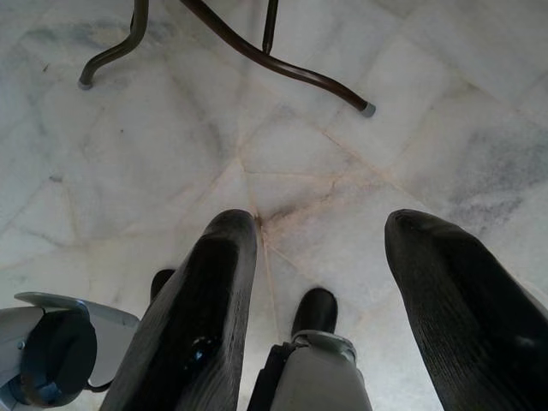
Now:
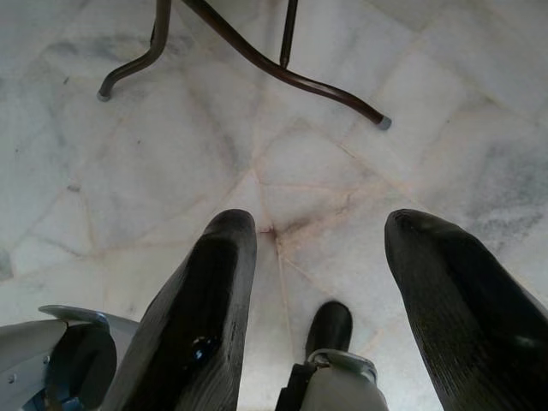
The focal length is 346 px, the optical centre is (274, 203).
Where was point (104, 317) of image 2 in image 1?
[84, 304]
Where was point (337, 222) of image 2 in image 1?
[322, 209]
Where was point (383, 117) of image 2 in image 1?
[367, 104]
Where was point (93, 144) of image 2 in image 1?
[75, 133]
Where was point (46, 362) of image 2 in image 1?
[21, 348]
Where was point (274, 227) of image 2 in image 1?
[259, 215]
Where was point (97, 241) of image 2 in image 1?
[80, 232]
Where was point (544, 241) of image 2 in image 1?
[523, 226]
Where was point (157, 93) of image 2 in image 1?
[140, 81]
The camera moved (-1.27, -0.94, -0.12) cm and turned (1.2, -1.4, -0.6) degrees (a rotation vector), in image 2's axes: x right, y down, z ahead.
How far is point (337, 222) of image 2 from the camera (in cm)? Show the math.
Match in image 1: (322, 209)
Lens distortion: small
Without the rotation = (322, 209) rotated by (-1.2, 1.4, 0.6) degrees = (331, 217)
Shift in x = 331 - 337 = -6 px, too small to triangulate
Estimated depth ≈ 66.8 cm
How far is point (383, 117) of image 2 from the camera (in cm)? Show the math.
Match in image 1: (367, 104)
Lens distortion: small
Without the rotation = (367, 104) rotated by (-1.2, 1.4, 0.6) degrees = (377, 112)
Shift in x = 377 - 383 = -6 px, too small to triangulate
Estimated depth ≈ 66.7 cm
